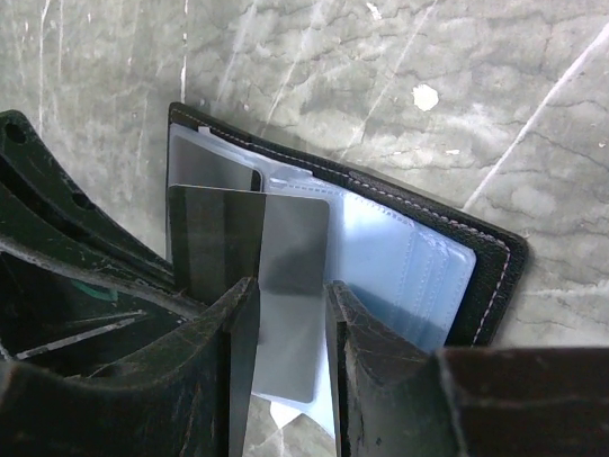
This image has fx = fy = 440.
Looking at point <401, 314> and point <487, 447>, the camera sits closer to point <487, 447>.
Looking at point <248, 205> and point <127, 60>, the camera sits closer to point <248, 205>.
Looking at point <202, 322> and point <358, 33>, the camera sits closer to point <202, 322>.
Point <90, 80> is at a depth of 26 centimeters.
